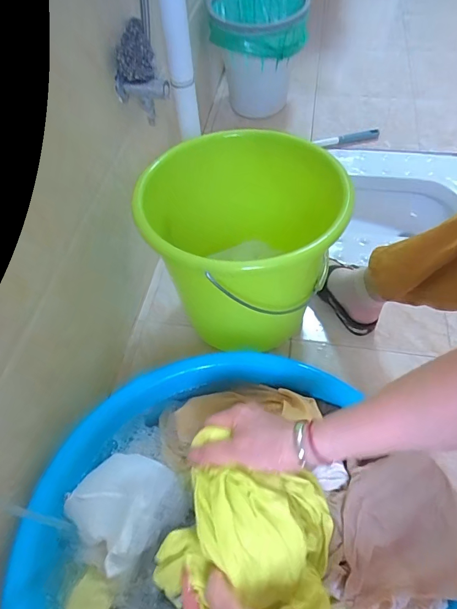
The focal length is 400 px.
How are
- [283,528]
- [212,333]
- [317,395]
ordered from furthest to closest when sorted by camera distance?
[212,333]
[317,395]
[283,528]

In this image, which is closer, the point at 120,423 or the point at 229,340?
the point at 120,423

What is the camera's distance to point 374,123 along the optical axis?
3.723ft

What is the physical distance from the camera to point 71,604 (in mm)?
438

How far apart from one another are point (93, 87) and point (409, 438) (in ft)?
1.94

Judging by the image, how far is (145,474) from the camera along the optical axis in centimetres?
51.1

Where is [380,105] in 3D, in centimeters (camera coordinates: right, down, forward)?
(44.7, -58.5, 116.9)

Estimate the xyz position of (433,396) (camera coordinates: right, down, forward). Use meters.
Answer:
(0.163, 0.074, 0.316)

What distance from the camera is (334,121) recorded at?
1.21 meters

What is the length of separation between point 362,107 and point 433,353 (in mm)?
788

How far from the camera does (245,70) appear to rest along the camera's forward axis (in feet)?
3.59

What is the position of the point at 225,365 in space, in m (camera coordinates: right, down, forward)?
(-0.004, 0.089, 0.576)

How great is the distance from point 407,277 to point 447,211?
0.64 m

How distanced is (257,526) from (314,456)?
0.260 feet

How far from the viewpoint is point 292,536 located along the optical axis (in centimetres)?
34.9

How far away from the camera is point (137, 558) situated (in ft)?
1.56

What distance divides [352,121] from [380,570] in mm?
1154

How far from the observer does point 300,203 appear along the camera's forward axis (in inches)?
29.57

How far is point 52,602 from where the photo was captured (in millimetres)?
454

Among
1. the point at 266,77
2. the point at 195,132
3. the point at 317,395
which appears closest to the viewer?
the point at 317,395

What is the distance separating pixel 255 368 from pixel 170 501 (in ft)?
0.68

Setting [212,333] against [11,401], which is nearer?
[11,401]

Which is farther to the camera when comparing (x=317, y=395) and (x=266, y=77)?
(x=266, y=77)
